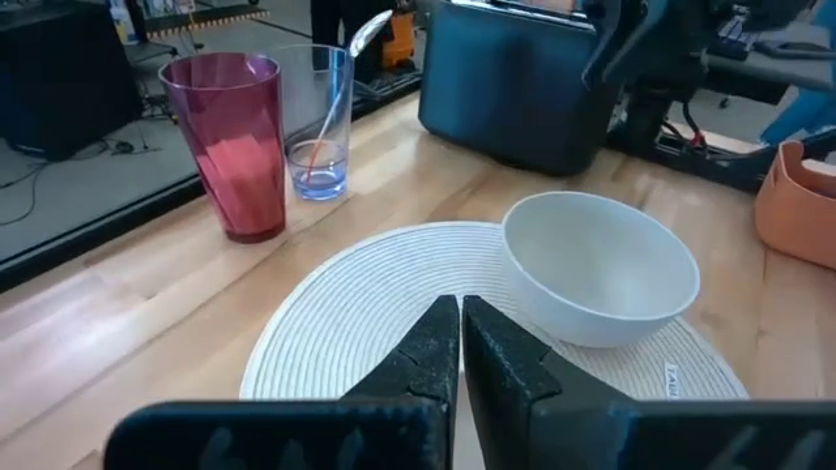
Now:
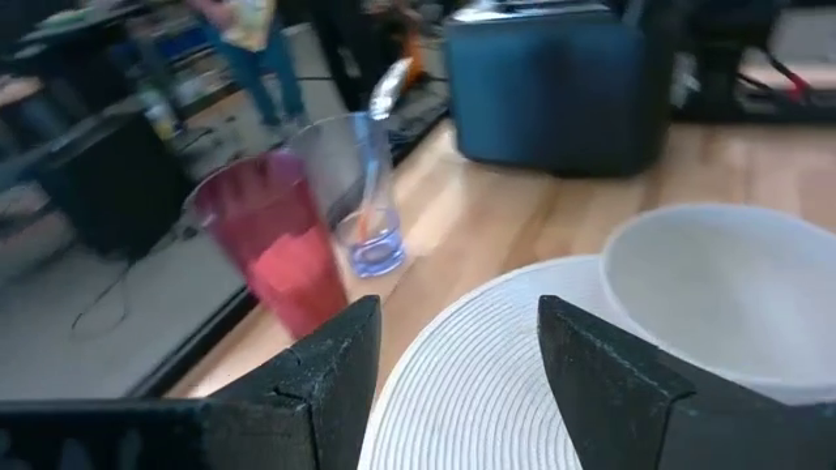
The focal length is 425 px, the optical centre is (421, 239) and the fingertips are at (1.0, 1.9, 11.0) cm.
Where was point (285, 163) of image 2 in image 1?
[262, 61]
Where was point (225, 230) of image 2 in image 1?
[192, 104]
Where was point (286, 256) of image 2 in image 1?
[242, 148]
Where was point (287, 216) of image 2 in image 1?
[253, 111]
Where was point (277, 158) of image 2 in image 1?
[255, 61]
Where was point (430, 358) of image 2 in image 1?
[344, 272]
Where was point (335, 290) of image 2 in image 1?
[276, 198]
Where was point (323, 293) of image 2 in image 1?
[266, 194]
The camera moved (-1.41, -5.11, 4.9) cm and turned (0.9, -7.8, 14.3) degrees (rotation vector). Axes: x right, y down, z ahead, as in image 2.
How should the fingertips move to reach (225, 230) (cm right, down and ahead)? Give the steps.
Match in image 1: (192, 104)
Lens distortion: small
Corrected for the turn = (192, 104) rotated by (-0.9, 7.8, -14.3) degrees = (239, 169)
Disparity in y = 169 - 230 = -61 px
Pixels from centre = 169 - 239 = -70 px
Depth = (focal length * move down - pixels from centre * move ahead) / disparity = (425 * (-5.11) - (-70) * 4.9) / (-61) = (-2171.75 - (-343)) / (-61) = -1828.75 / (-61) = 30.0 cm
Right of the camera ~ -14.0 cm
Down from the camera ~ -0.6 cm
From the fingertips = (right, down, depth) - fingertips = (-14.0, -0.6, 30.0) - (1.0, 1.9, 11.0) = (-15.0, -2.5, 19.0) cm
Between the fingers? no
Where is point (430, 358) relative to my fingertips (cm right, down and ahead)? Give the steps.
Match in image 1: (344, 272)
Lens distortion: small
Corrected for the turn = (344, 272) rotated by (-0.9, 7.8, -14.3) degrees = (413, 289)
Disparity in y = 289 - 358 = -69 px
Pixels from centre = 289 - 239 = 50 px
Depth = (focal length * move down - pixels from centre * move ahead) / disparity = (425 * (-5.11) - 50 * 4.9) / (-69) = (-2171.75 - 245) / (-69) = -2416.75 / (-69) = 35.0 cm
Right of the camera = (x - centre x) * depth / focal length = (430 - 421) * 35.0 / 425 = 0.7 cm
Down from the camera = (y - centre y) * depth / focal length = (358 - 239) * 35.0 / 425 = 9.8 cm
From the fingertips = (right, down, depth) - fingertips = (0.7, 9.8, 35.0) - (1.0, 1.9, 11.0) = (-0.3, 7.9, 24.0) cm
Between the fingers? no
